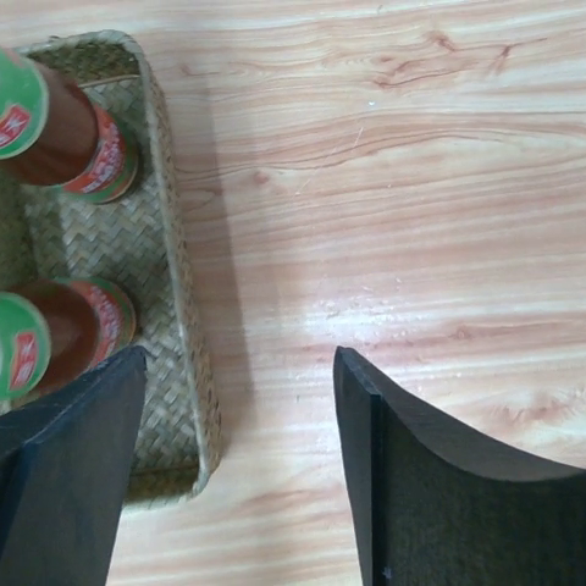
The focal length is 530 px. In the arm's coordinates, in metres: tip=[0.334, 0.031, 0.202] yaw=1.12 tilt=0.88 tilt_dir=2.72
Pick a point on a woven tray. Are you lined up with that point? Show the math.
Woven tray: pixel (38, 235)
Spot straight below the gripper: (260, 323)
Gap right in the image ~ -0.142 m
Gap up in the image ~ 0.057 m
Image right, in the arm's axes = (cos(yaw), sin(yaw)) = (cos(1.12), sin(1.12)) = (0.436, 0.900)
Image up, in the arm's axes = (-sin(yaw), cos(yaw)) = (-0.900, 0.436)
Move = gap right * image right + gap up * image up = -0.142 * (0.436, 0.900) + 0.057 * (-0.900, 0.436) = (-0.113, -0.103) m
Goal = tip + move = (0.334, 0.031) + (-0.113, -0.103) = (0.221, -0.072) m
Length of the move = sqrt((-0.113)**2 + (-0.103)**2) = 0.153 m
Lined up (within 0.02 m)? 0.153 >= 0.02, so no
